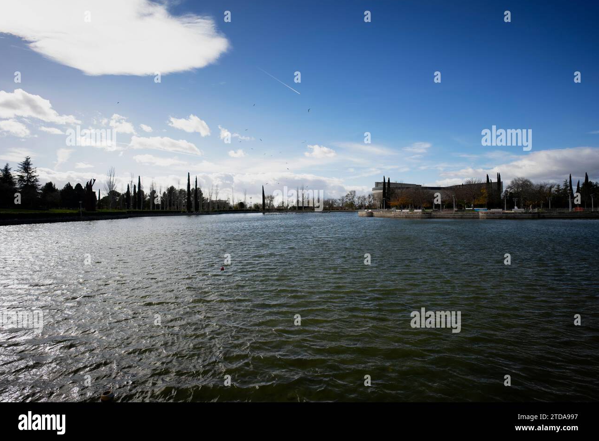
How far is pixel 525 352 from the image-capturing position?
6469 millimetres

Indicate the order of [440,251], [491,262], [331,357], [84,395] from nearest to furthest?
[84,395], [331,357], [491,262], [440,251]

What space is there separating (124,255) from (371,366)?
1767cm

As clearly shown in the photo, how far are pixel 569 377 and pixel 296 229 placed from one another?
38.8m

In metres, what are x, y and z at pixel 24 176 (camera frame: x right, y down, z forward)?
(-69.06, -11.06, 75.31)

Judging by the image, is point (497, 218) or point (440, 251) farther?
point (497, 218)

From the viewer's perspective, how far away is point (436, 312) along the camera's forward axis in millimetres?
8789

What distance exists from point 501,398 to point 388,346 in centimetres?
227

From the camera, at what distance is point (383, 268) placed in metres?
15.4

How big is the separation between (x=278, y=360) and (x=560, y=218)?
96241 mm

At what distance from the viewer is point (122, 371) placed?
5.54m

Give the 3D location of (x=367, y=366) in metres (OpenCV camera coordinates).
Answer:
(1.32, 2.84, 5.86)

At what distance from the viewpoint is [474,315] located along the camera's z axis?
8.69 metres

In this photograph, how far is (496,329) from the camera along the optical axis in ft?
25.2

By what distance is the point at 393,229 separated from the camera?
4522 centimetres

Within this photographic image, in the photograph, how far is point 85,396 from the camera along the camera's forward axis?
4765 millimetres

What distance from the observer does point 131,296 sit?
1022 cm

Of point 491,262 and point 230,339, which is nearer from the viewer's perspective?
point 230,339

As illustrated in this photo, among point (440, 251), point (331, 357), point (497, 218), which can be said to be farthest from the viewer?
point (497, 218)

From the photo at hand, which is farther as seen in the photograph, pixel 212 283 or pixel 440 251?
pixel 440 251

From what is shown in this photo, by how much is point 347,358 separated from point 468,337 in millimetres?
3216

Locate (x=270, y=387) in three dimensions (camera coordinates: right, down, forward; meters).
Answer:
(-0.50, 2.84, 5.13)

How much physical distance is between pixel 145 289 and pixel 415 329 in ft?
30.5
